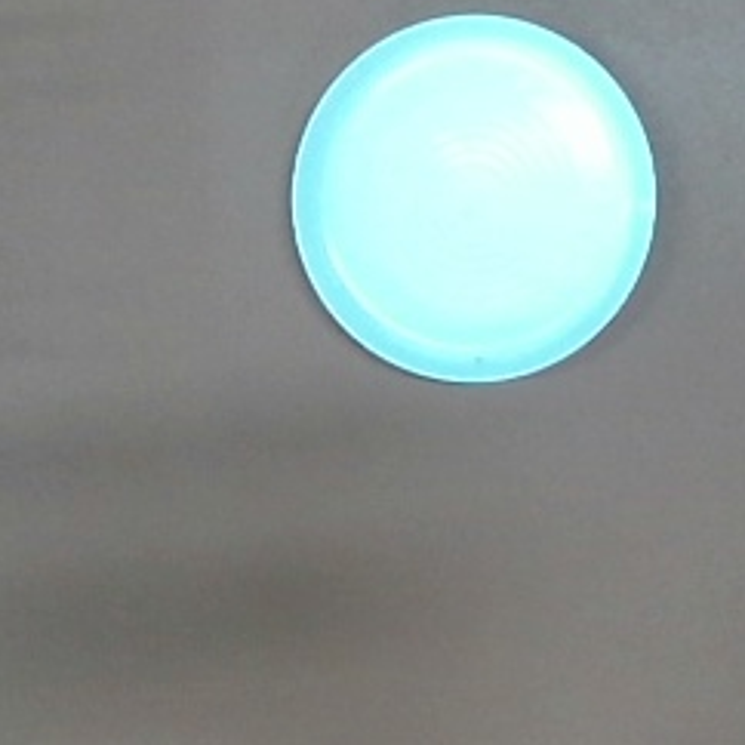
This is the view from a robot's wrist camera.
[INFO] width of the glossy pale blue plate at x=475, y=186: 0.186 m
